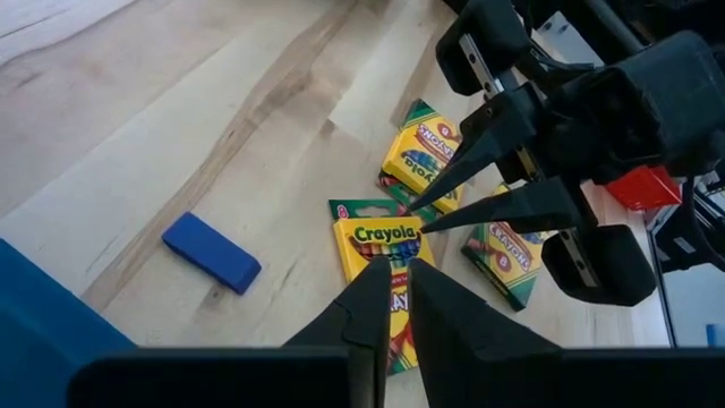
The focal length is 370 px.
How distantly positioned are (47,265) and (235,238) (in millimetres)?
81

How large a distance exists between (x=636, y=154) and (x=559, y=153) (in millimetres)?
37

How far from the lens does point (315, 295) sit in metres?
0.216

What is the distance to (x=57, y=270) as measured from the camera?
0.158m

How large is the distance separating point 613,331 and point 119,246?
1.390 feet

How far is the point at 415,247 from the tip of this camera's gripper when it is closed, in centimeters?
15.0

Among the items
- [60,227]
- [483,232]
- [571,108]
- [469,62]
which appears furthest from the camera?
[483,232]

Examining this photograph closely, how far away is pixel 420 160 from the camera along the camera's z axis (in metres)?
0.302

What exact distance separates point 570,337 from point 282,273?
266 millimetres

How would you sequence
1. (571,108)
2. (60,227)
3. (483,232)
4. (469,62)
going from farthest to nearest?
1. (483,232)
2. (469,62)
3. (571,108)
4. (60,227)

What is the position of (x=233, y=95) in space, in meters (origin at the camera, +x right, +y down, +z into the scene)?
(-0.089, -0.075, 0.247)

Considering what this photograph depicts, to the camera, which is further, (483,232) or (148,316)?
(483,232)

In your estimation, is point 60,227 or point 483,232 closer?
point 60,227

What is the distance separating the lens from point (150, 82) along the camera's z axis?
8.60 inches

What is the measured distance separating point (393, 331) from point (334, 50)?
0.241 metres

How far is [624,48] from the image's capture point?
0.238 meters

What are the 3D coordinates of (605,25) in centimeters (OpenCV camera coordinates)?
(16.3, -12.3, 24.6)

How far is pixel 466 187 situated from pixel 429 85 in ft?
0.390

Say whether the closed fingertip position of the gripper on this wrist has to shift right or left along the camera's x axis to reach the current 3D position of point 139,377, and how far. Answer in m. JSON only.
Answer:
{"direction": "left", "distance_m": 0.032}

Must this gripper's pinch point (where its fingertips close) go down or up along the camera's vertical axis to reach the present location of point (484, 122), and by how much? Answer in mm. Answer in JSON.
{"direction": "up", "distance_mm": 69}

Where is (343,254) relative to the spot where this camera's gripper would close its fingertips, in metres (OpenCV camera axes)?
(-0.024, 0.010, 0.119)

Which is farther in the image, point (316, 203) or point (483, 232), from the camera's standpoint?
point (483, 232)

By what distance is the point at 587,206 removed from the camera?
0.208 meters

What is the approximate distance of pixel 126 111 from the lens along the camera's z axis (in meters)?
0.203

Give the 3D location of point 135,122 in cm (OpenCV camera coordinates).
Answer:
(-12.9, -4.7, 20.3)

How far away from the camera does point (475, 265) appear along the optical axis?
29.8cm

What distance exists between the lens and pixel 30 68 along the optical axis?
18.7 cm
